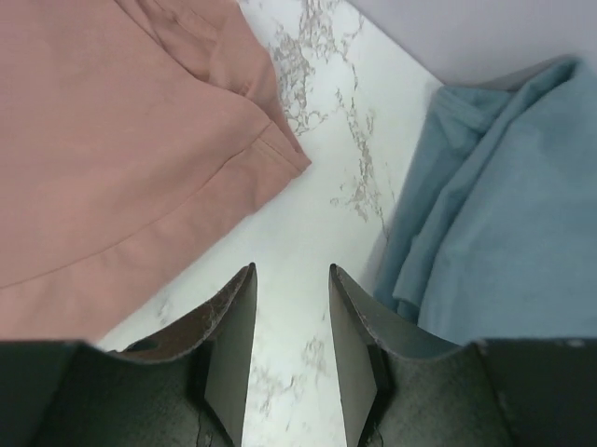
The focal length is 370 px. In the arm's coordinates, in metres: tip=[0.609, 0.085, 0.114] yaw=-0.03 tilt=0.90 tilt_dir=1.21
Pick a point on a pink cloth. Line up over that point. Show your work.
Pink cloth: pixel (145, 135)
Where the gripper would land: (238, 252)
Gap right in the picture ≈ -0.055 m
Gap up in the picture ≈ 0.070 m
Picture right, in the arm's axes = (cos(yaw), sin(yaw)) = (cos(-0.03), sin(-0.03)) = (1.000, -0.030)
Picture up, in the arm's axes = (-sin(yaw), cos(yaw)) = (0.030, 1.000)
Move = gap right × picture right + gap up × picture up = -0.055 × (1.000, -0.030) + 0.070 × (0.030, 1.000) = (-0.053, 0.072) m
Target = tip + move = (0.609, 0.085) + (-0.053, 0.072) = (0.556, 0.157) m
Distance to move = √((-0.053)² + 0.072²) = 0.089 m
Lined up before moving (within 0.02 m)? 0.089 ≥ 0.02, so no
